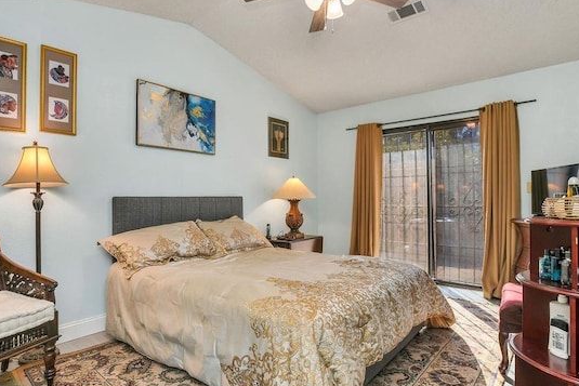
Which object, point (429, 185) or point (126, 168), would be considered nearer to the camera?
point (126, 168)

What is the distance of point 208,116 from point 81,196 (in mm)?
1647

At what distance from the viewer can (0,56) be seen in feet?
8.05

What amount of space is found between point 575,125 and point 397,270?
280 centimetres

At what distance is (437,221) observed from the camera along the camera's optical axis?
183 inches

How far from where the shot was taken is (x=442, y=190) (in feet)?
15.2

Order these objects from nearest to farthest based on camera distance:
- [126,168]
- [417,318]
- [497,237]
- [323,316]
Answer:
[323,316] → [417,318] → [126,168] → [497,237]

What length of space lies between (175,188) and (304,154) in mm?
2491

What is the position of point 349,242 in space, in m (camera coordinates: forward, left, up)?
(5.38, -0.93, -0.79)

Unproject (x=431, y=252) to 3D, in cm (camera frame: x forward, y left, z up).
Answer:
(470, -192, -81)

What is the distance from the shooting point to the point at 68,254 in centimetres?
280

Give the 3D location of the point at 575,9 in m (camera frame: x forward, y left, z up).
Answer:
(3.04, -2.46, 1.59)

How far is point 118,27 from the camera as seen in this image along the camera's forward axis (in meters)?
3.15

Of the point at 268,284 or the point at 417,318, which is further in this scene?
the point at 417,318

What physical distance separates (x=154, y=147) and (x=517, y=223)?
365cm

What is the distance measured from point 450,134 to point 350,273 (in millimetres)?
3029

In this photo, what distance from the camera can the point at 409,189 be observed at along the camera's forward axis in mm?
4891

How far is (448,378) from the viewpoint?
2.29 meters

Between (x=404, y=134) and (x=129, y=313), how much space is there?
415 cm

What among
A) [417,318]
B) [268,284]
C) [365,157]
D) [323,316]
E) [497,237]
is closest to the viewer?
[323,316]

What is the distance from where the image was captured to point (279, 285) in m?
2.08

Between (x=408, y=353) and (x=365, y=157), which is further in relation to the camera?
(x=365, y=157)

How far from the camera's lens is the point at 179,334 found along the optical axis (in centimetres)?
218
